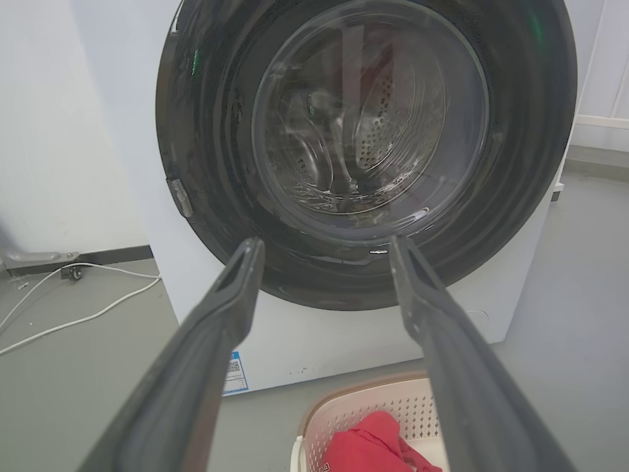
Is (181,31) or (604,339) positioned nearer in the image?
(181,31)

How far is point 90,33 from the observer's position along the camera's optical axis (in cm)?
31.7

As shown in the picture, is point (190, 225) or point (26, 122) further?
point (26, 122)

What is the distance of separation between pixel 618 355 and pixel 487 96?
2.184ft

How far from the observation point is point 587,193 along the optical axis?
1.266 m

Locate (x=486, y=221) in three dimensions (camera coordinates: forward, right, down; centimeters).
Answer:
(46.1, 25.6, -2.2)

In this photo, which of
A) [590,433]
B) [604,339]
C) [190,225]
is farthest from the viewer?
[604,339]

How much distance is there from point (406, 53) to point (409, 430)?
573 mm

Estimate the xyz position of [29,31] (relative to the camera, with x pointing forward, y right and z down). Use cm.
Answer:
(76.7, -69.9, -49.9)

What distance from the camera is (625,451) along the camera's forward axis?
1.570ft

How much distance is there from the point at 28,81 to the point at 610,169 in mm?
2226

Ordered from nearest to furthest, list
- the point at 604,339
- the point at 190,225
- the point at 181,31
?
the point at 181,31 → the point at 190,225 → the point at 604,339

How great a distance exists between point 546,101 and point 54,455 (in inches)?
38.86

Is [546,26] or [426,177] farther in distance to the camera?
[426,177]

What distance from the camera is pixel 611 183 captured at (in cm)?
133.1

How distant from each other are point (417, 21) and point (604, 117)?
1747 mm

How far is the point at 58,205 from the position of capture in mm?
1022

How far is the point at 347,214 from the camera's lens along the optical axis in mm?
499

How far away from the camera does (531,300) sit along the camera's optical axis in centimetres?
79.8

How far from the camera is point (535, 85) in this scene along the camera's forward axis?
0.366m

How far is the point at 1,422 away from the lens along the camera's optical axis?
2.190 ft

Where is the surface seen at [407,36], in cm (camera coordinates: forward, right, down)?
(36.6, 11.1, -23.8)

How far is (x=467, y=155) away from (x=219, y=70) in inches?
13.28
